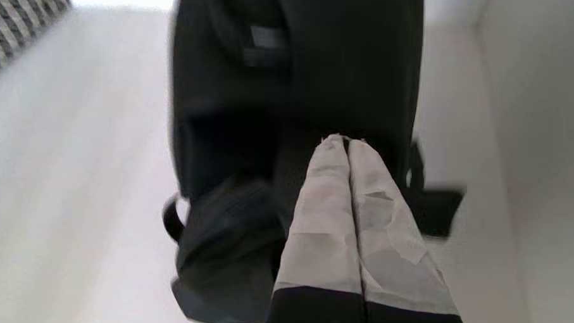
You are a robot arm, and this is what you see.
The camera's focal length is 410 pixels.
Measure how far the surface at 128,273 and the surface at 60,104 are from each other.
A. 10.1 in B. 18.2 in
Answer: A
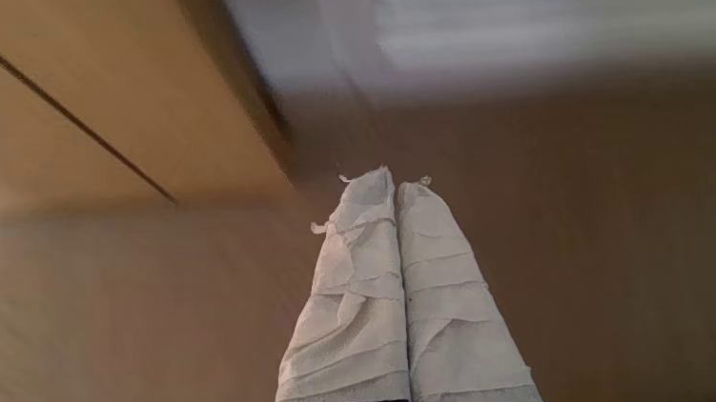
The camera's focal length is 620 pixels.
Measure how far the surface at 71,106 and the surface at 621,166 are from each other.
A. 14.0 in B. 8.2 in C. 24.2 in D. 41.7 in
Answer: C
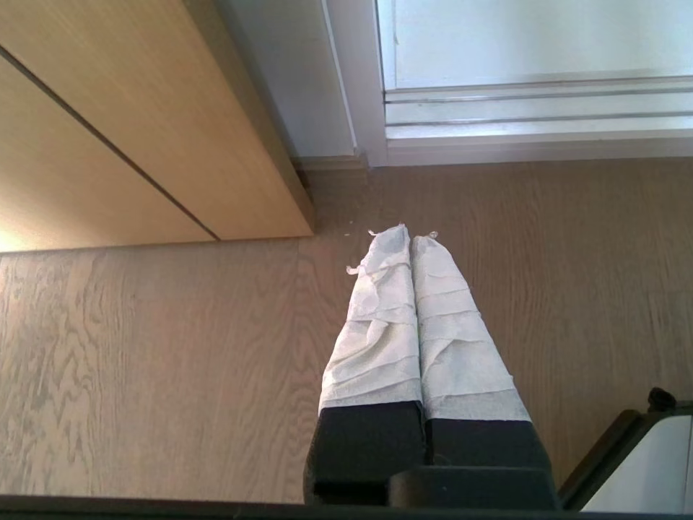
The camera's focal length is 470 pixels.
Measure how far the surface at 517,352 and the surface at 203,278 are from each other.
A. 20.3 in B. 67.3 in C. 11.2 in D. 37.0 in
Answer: A
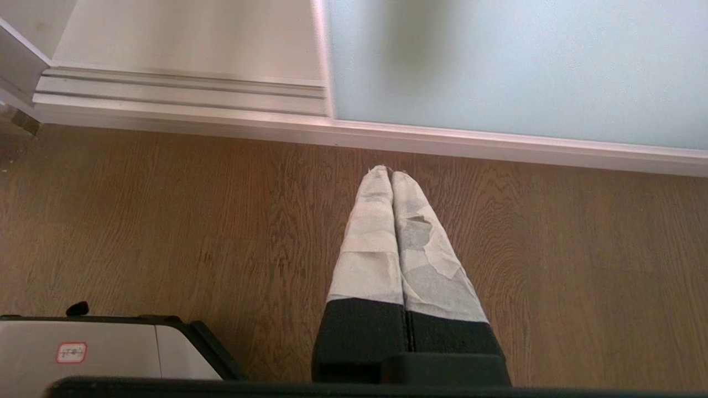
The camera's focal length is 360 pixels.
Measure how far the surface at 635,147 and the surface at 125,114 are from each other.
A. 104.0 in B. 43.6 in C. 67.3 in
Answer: B
